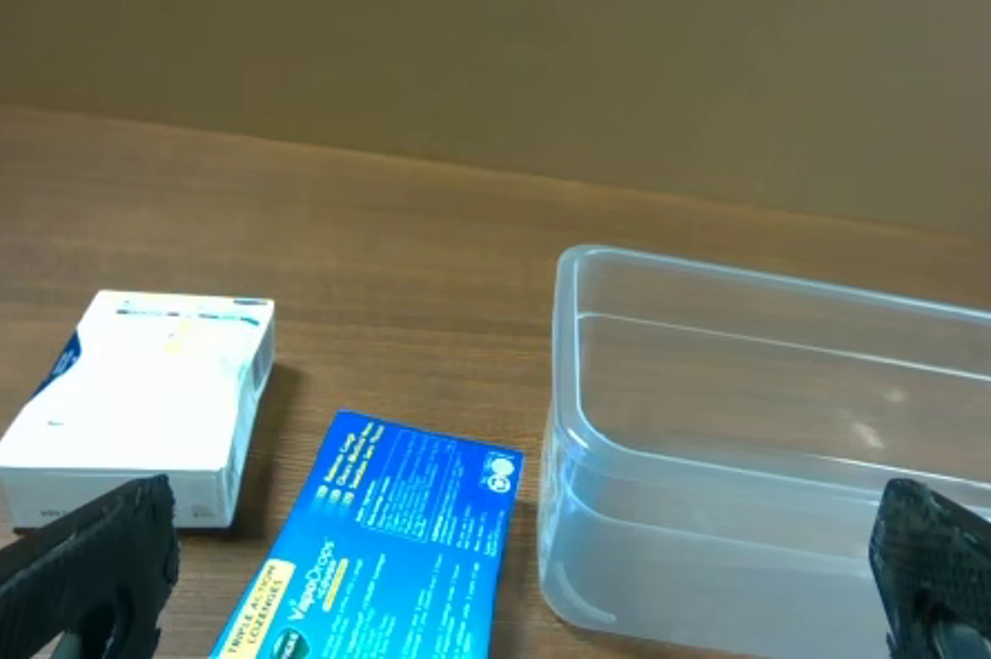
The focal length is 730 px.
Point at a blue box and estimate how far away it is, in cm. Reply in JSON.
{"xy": [377, 579], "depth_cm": 23.7}
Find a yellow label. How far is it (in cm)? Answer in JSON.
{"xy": [268, 591], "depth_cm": 22.7}
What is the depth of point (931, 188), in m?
0.643
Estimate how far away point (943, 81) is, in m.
0.587
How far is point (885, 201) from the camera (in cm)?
64.8
